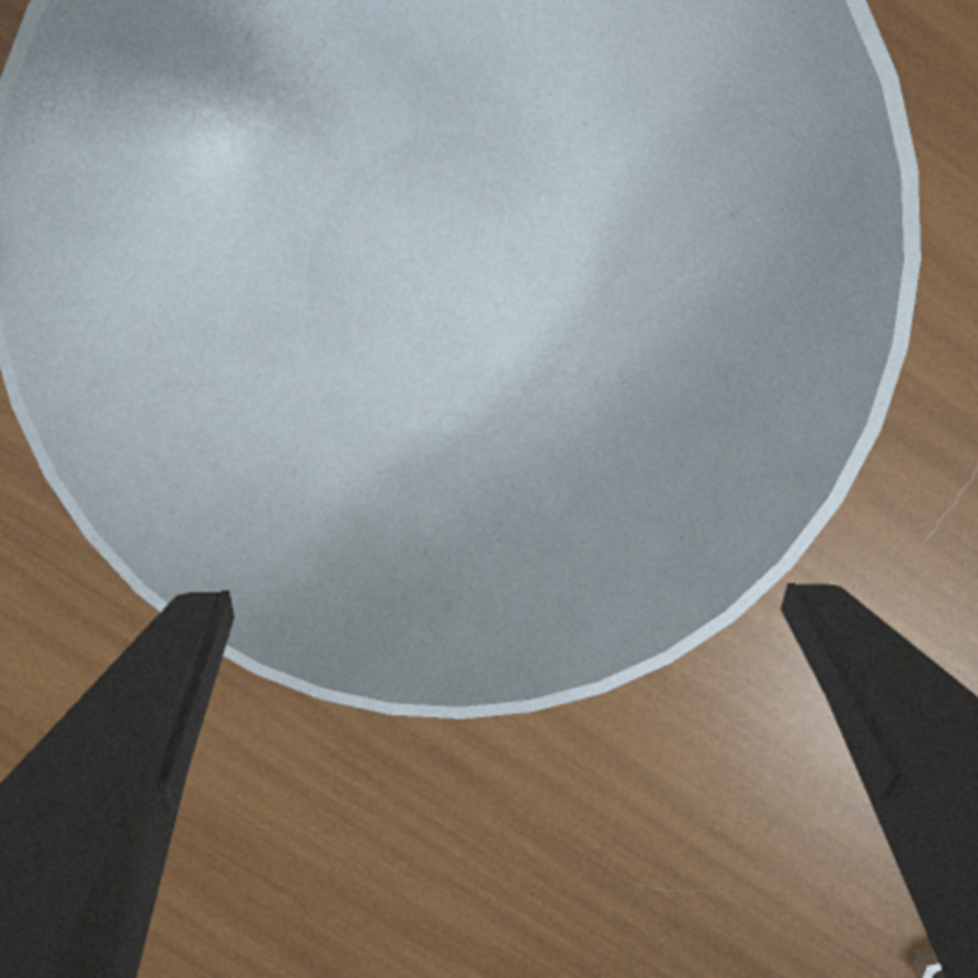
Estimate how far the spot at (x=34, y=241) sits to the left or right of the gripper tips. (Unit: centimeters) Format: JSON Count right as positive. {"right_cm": -10.1}
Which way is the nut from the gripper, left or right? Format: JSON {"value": "right"}
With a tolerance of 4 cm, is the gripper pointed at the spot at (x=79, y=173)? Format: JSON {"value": false}
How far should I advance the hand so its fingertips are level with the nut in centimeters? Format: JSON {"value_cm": 3.4}
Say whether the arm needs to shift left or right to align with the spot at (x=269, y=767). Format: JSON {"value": "left"}
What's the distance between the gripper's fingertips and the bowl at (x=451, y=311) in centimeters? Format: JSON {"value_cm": 11.4}
